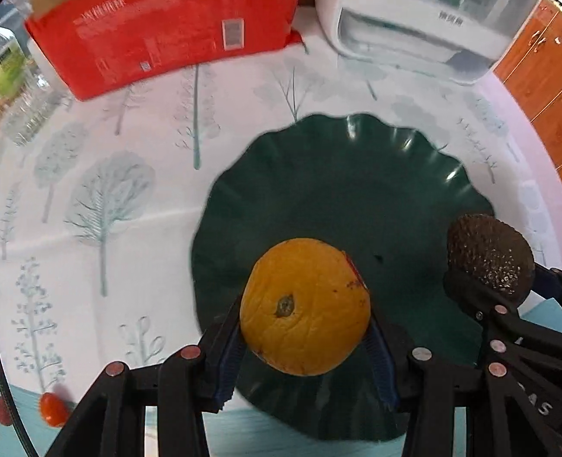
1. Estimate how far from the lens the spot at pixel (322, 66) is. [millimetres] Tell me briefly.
The camera is separated from the spot at pixel (322, 66) by 259 millimetres.
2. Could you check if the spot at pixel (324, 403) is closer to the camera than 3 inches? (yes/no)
no
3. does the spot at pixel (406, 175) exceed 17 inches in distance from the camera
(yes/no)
no
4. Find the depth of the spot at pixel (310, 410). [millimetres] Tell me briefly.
The spot at pixel (310, 410) lies at roughly 131 millimetres from the camera.
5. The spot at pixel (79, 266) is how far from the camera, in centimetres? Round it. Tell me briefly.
The depth of the spot at pixel (79, 266) is 17 centimetres.
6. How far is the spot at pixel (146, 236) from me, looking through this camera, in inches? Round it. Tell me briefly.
The z-distance from the camera to the spot at pixel (146, 236) is 7 inches.
